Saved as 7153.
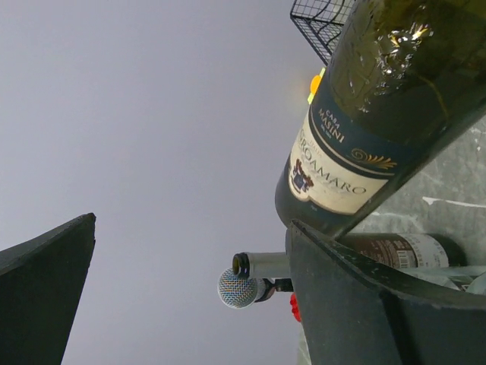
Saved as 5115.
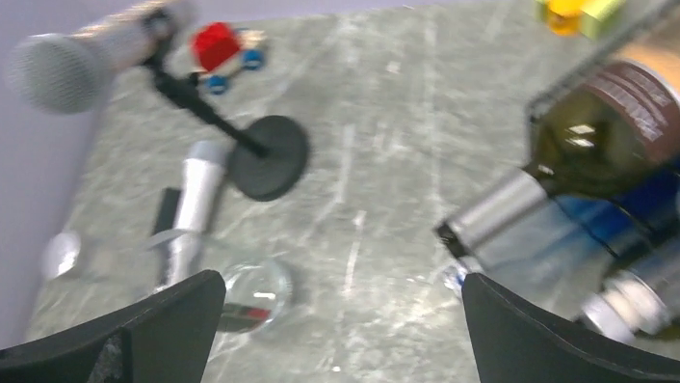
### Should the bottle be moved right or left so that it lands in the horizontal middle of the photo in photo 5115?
Left.

